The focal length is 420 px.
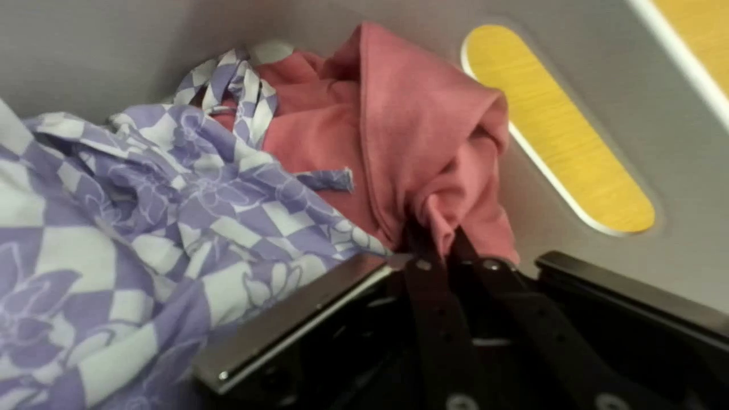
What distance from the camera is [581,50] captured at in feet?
0.405

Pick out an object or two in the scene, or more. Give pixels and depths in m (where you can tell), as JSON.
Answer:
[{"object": "purple-and-white checked cloth", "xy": [187, 228]}, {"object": "bin wall", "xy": [615, 142], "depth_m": 0.136}]

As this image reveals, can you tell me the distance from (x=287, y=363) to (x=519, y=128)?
26.3 cm

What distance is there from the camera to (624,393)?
0.233 ft

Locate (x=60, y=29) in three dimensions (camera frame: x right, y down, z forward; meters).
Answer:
(-0.112, -0.065, 0.154)

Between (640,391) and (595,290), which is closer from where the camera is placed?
(640,391)

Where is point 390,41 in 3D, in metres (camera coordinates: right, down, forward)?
(0.010, -0.063, 0.160)

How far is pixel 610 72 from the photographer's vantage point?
12.2cm

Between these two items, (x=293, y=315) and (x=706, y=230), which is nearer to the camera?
(x=293, y=315)

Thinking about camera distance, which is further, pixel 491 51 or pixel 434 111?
pixel 491 51

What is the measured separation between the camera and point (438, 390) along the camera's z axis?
7.1 centimetres

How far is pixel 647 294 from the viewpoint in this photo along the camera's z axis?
4.36 inches

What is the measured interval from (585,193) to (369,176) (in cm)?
22.7

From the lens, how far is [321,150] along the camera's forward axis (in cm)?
15.4

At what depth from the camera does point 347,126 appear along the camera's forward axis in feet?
0.516

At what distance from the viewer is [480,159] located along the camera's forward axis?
149 millimetres

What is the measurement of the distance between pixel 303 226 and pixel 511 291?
0.071 metres

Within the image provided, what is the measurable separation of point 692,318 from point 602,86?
6.8cm
